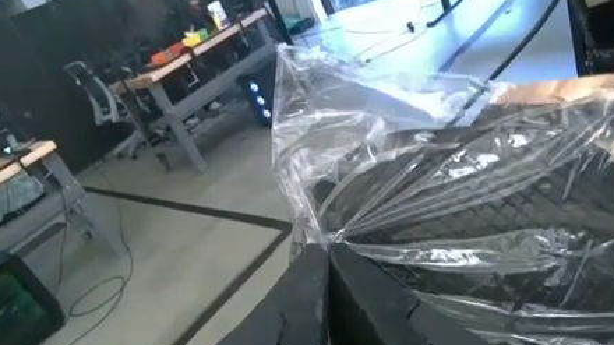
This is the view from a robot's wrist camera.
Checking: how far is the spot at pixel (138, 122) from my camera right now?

approximately 376.4 centimetres

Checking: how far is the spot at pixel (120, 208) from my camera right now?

approximately 362.2 centimetres

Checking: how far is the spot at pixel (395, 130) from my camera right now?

approximately 14.3 centimetres

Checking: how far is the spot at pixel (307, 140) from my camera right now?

approximately 14.5 centimetres

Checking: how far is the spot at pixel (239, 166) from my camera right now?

approximately 339.4 centimetres

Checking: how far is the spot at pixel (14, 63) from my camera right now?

approximately 376.6 centimetres

